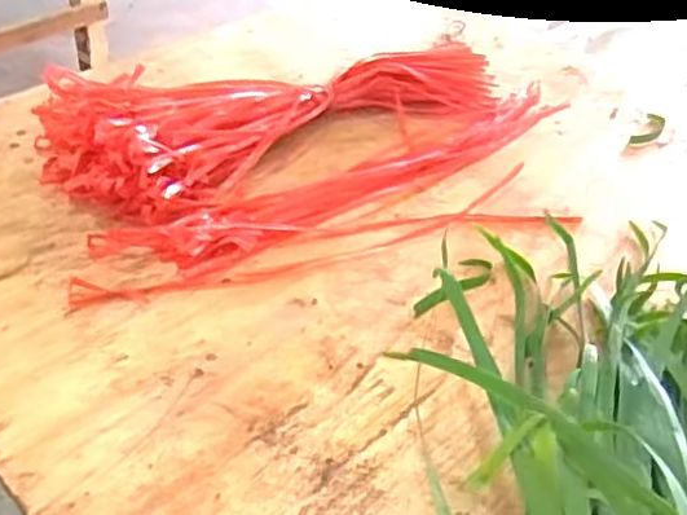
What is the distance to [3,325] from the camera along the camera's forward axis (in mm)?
380

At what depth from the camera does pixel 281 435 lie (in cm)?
34.5

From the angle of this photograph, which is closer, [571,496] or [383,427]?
[571,496]

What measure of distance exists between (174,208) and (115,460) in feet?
0.552

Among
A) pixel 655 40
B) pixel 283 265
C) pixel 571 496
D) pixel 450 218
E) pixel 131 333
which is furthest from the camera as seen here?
pixel 655 40

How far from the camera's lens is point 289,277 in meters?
0.426

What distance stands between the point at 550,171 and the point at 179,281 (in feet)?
0.924

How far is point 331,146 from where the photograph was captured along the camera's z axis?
1.775ft

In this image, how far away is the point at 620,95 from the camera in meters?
0.645

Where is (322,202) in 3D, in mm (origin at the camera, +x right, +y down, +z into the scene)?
(-14, -36, 475)

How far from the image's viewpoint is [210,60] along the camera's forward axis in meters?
0.622

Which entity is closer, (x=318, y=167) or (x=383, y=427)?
(x=383, y=427)

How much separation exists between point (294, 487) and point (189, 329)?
4.32 inches

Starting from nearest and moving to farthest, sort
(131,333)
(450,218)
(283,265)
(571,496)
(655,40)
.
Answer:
(571,496) → (131,333) → (283,265) → (450,218) → (655,40)

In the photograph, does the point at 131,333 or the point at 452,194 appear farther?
the point at 452,194

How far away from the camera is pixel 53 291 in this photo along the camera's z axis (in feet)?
1.314

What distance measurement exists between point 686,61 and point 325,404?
96.9 centimetres

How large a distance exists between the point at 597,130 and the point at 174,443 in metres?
0.418

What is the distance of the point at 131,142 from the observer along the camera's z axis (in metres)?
0.420

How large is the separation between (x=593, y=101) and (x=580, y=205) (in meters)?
0.152

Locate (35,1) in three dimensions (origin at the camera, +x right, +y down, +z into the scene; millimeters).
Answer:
(-663, -550, 1543)

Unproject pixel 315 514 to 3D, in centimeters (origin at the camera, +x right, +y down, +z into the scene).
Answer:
(-1.2, 11.2, 31.7)

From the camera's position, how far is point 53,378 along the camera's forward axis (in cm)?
35.9
